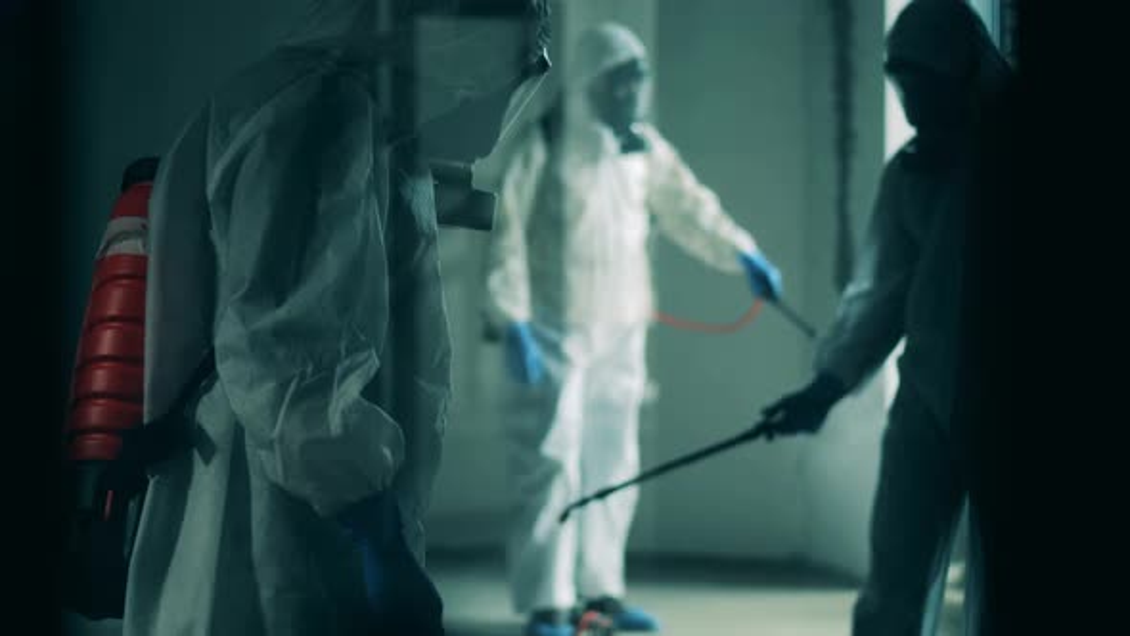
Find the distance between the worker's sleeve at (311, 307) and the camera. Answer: About 2.77 meters
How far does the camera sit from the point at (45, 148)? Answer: About 3.27 meters
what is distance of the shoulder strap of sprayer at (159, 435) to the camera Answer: About 2.85 meters
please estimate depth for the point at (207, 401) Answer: About 2.90 meters
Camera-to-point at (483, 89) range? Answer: About 3.04 meters
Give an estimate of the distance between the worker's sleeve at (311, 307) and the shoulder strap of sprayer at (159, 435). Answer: About 0.33 meters
